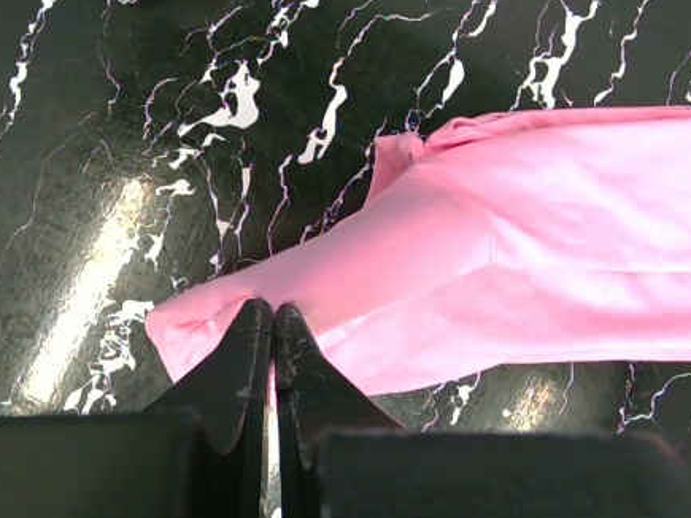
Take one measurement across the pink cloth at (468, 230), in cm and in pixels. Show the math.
True span ≈ 14.4 cm
Edges: (457, 119), (482, 368)
Apparent span = √((482 − 457)² + (368 − 119)²) = 250 px
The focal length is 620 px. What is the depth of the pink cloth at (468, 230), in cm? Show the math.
Depth = focal length × true span ÷ apparent span = 620 × 14.4 ÷ 250 = 35.7 cm
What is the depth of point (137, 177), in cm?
36.9
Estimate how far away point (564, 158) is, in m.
0.353
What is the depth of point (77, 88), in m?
0.364
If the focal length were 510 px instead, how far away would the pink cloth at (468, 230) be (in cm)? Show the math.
Depth = focal length × true span ÷ apparent span = 510 × 14.4 ÷ 250 = 29.4 cm
